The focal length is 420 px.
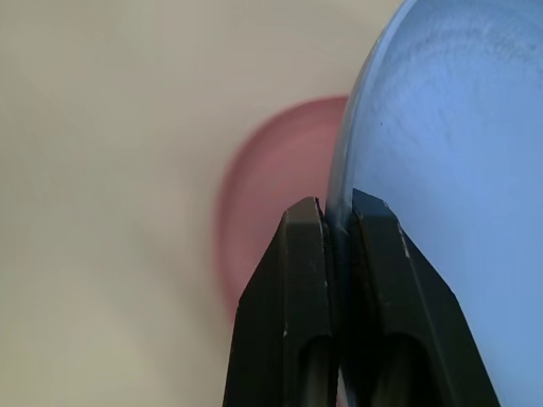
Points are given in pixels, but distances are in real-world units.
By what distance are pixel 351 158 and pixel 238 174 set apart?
14.3 centimetres

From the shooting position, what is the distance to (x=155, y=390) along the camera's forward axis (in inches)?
6.52

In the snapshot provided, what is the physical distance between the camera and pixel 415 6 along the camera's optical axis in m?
0.116

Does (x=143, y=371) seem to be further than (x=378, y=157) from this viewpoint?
Yes

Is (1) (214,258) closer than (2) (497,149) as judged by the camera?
No

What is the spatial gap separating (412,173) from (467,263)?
0.118ft

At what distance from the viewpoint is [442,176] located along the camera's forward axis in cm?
13.4

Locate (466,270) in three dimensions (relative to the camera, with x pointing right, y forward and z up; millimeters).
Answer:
(63, 133, -22)

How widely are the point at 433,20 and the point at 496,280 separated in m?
0.090

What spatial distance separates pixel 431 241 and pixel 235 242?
94 millimetres

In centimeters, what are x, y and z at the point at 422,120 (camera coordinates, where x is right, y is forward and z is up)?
(4.9, 13.2, 2.7)

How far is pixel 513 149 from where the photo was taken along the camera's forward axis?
0.519 feet

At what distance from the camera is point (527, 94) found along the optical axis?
6.46 inches

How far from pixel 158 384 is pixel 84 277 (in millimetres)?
54

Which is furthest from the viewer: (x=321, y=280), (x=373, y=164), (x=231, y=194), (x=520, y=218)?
(x=231, y=194)

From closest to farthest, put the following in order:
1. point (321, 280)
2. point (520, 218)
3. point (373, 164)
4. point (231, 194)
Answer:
point (321, 280)
point (373, 164)
point (520, 218)
point (231, 194)

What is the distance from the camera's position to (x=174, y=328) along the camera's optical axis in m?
0.179

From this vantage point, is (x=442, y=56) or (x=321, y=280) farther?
(x=442, y=56)

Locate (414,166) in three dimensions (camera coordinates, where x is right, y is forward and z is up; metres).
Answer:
(0.044, 0.128, 0.011)

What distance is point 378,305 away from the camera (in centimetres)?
6.4

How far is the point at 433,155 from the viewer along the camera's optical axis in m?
0.133

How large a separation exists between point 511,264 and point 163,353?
0.453 feet

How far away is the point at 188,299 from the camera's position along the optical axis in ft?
0.611
